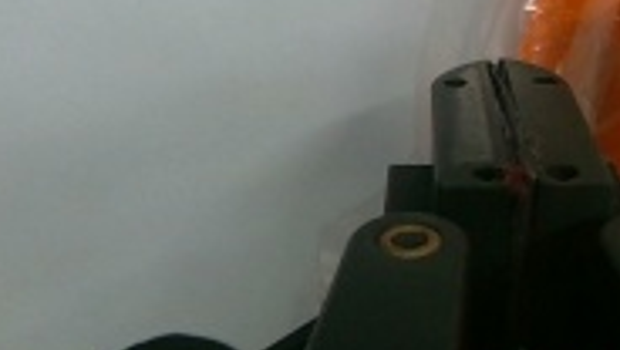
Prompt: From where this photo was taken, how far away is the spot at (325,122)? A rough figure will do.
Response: 119 millimeters

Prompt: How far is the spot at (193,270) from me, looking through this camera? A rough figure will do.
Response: 113 millimeters

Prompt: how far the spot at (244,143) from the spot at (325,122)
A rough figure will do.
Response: 13 millimeters

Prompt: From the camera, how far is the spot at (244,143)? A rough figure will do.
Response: 120 millimeters

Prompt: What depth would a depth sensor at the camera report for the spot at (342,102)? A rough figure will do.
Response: 120 millimeters

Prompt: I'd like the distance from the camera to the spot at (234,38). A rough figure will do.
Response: 127 millimeters

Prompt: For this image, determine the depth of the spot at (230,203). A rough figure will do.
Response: 116 millimeters

